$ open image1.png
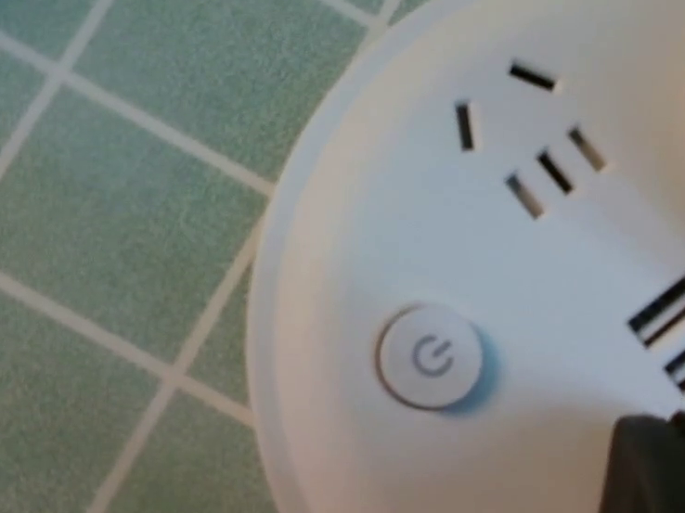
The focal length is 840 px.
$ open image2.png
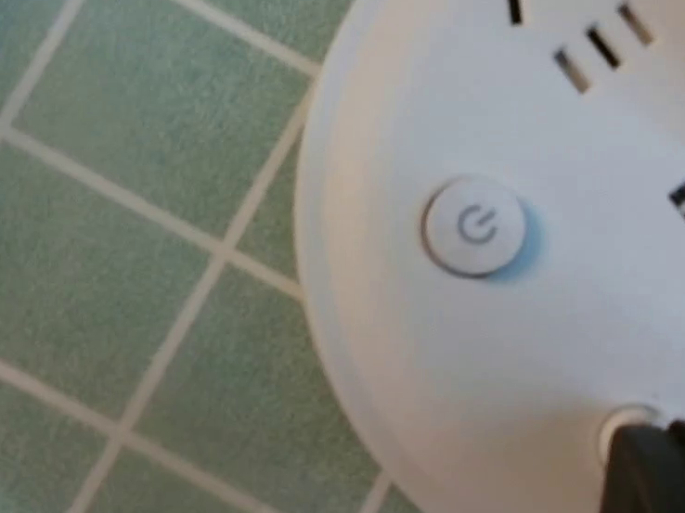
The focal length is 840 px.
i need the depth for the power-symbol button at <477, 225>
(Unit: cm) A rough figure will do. 12 cm
